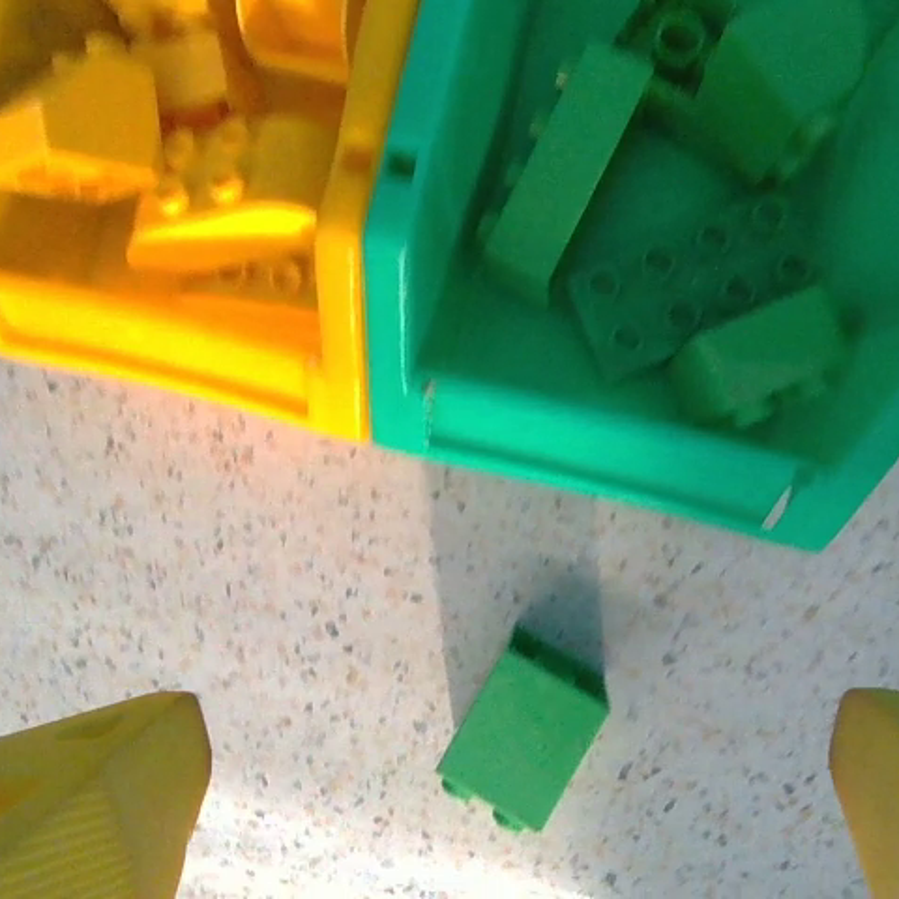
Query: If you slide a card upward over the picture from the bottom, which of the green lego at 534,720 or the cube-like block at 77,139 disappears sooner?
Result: the green lego
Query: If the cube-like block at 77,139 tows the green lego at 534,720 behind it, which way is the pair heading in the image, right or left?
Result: left
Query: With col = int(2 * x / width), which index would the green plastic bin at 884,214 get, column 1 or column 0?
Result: column 1
